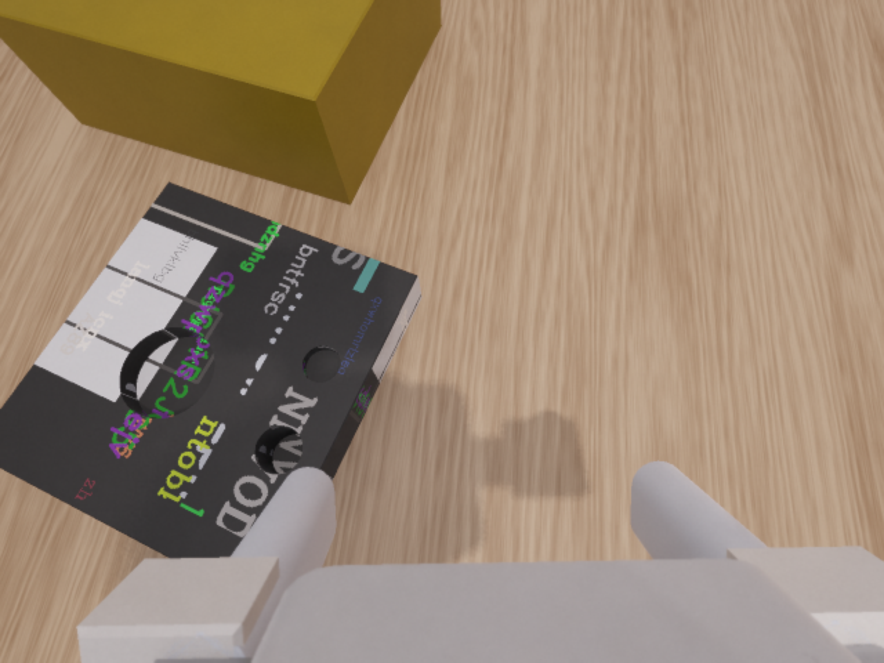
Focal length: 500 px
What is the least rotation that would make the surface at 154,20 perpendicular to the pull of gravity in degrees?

about 0 deg

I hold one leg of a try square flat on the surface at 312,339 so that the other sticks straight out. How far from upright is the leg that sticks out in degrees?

about 1 deg

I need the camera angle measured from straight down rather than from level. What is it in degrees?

about 21 deg

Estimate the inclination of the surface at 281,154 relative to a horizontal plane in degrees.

about 90 deg

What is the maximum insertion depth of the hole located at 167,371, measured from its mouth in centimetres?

about 1 centimetre

